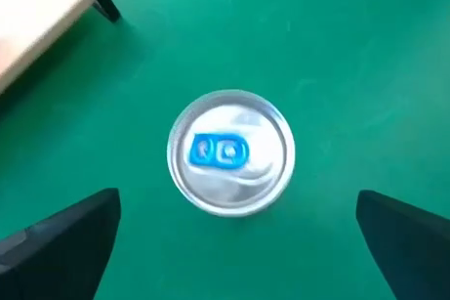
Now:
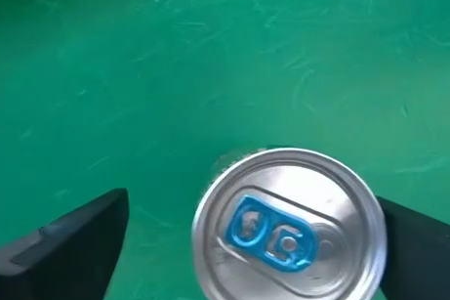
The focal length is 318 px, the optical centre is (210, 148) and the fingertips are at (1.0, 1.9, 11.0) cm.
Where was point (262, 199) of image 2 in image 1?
[205, 131]
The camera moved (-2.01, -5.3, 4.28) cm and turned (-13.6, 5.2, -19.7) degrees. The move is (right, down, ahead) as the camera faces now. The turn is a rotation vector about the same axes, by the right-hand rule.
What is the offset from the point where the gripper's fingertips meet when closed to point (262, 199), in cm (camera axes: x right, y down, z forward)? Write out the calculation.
In image 1: (205, 131)
Lens distortion: small
With the camera's turn undone = (205, 131) rotated by (13.6, -5.2, 19.7) degrees = (195, 48)
Shift in y = 48 - 199 = -151 px
Pixels from centre = 48 - 148 = -100 px
Depth = (focal length * move down - pixels from centre * move ahead) / shift = (318 * (-5.3) - (-100) * 4.28) / (-151) = (-1685.4 - (-428)) / (-151) = -1257.4 / (-151) = 8.3 cm
Right of the camera = (x - centre x) * depth / focal length = (262 - 210) * 8.3 / 318 = 1.4 cm
Down from the camera = (y - centre y) * depth / focal length = (199 - 148) * 8.3 / 318 = 1.3 cm
From the fingertips = (right, down, depth) - fingertips = (1.4, 1.3, 8.3) - (1.0, 1.9, 11.0) = (0.4, -0.6, -2.7) cm
Between the fingers? maybe
